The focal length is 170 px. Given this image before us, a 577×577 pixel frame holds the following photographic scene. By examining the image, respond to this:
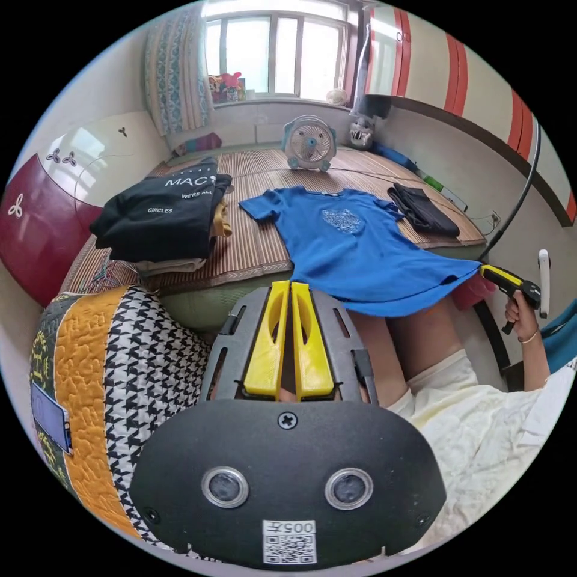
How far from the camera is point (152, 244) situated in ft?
1.011

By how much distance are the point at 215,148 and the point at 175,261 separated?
1775 millimetres

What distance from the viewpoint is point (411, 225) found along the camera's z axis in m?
0.631

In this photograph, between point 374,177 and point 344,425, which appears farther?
point 374,177

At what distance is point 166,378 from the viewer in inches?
10.50

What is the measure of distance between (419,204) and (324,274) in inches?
30.84

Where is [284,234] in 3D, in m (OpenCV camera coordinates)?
(-0.020, -0.184, 0.526)

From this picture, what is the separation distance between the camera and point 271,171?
853 mm

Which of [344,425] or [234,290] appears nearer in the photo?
[344,425]

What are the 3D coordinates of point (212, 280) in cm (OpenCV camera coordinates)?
(-21.6, -3.0, 43.8)

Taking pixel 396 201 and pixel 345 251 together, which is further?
pixel 396 201

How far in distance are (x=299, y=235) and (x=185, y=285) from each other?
0.377 meters

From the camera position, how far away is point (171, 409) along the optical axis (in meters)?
0.238

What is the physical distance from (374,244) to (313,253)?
0.237 m

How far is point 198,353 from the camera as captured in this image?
41.9 centimetres

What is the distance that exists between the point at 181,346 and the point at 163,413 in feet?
0.560

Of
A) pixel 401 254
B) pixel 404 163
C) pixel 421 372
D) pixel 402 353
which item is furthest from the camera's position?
pixel 404 163

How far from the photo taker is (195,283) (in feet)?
1.397

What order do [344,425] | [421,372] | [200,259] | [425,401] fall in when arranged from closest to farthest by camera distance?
[344,425]
[425,401]
[421,372]
[200,259]

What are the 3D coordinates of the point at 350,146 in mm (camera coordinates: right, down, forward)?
(706, -1694, 1485)

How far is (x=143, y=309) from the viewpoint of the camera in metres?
0.269

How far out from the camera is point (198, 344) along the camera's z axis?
436mm

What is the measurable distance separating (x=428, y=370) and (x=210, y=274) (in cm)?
62.5
